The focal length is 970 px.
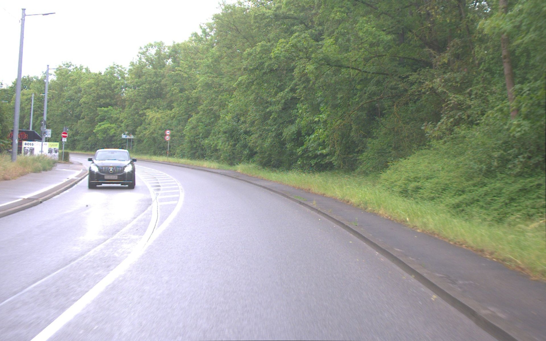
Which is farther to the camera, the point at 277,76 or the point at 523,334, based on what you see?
the point at 277,76

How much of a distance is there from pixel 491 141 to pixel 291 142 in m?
40.6

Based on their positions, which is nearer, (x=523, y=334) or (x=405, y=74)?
(x=523, y=334)

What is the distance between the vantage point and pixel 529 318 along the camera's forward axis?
8583mm

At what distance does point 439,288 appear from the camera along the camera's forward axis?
35.5 ft

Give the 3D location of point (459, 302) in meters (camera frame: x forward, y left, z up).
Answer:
(9.85, -1.90, -1.36)

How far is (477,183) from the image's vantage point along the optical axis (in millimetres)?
23485

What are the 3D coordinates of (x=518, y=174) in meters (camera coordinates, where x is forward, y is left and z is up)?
(22.89, -5.82, -0.17)

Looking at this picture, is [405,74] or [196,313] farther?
[405,74]

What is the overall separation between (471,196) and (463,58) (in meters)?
15.5

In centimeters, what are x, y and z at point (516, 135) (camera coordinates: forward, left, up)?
(2383, -600, 77)

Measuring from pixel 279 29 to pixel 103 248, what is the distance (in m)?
51.9

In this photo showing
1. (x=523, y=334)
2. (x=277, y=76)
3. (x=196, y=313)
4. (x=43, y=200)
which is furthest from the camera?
(x=277, y=76)

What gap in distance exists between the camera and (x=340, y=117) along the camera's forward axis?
4578 centimetres

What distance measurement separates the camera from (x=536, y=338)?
7715 millimetres

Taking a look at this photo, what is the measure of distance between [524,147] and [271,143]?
38.6 metres

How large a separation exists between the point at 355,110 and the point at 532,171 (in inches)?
905

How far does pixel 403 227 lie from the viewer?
19296 mm

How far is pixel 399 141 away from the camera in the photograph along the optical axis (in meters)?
42.4

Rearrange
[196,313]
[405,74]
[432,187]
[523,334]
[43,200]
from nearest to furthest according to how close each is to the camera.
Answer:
[523,334] < [196,313] < [432,187] < [43,200] < [405,74]

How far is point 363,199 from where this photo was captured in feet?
93.0

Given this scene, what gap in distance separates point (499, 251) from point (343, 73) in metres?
32.1

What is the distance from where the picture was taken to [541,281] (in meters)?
11.1
